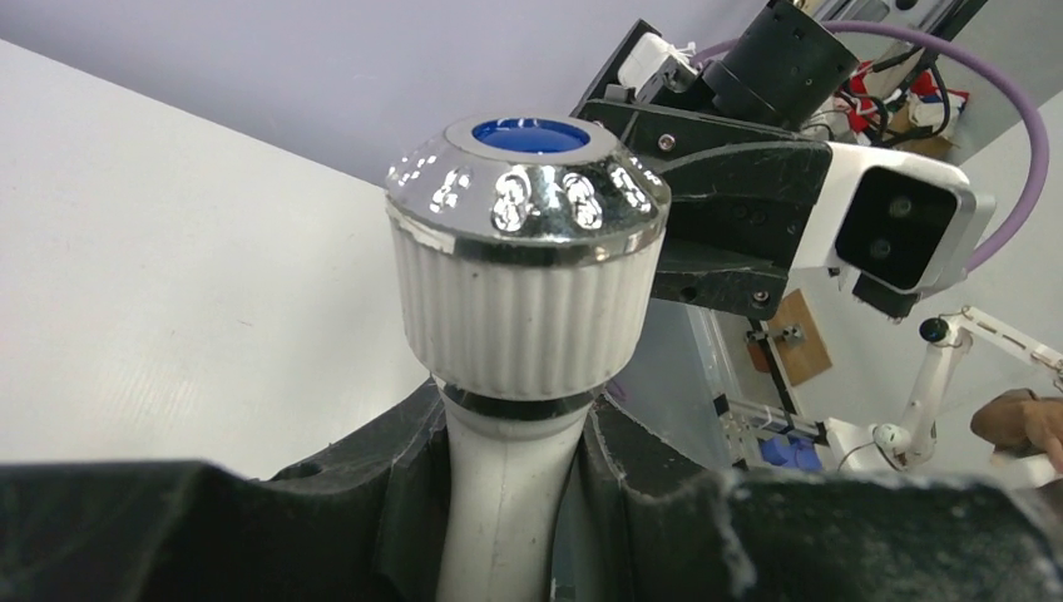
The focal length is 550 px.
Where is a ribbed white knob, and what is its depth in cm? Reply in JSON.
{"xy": [529, 225], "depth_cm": 6.5}
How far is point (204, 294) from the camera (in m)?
0.569
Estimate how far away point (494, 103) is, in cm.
76.7
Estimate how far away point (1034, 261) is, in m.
1.871
